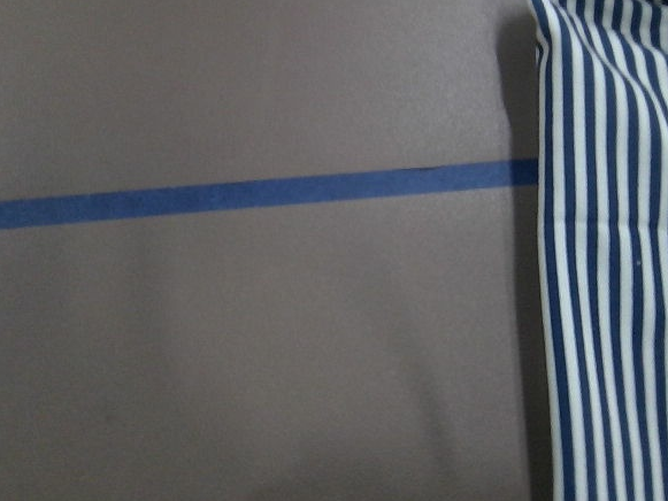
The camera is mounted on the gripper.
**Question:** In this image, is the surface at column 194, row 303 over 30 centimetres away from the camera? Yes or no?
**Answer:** no

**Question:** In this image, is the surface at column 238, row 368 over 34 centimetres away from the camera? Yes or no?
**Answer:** no

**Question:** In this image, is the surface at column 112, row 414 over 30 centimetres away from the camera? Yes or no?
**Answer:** no

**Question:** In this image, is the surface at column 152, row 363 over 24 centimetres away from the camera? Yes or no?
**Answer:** no

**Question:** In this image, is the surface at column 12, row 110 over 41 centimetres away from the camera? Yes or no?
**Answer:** no

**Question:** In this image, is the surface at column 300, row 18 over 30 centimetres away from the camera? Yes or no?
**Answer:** no

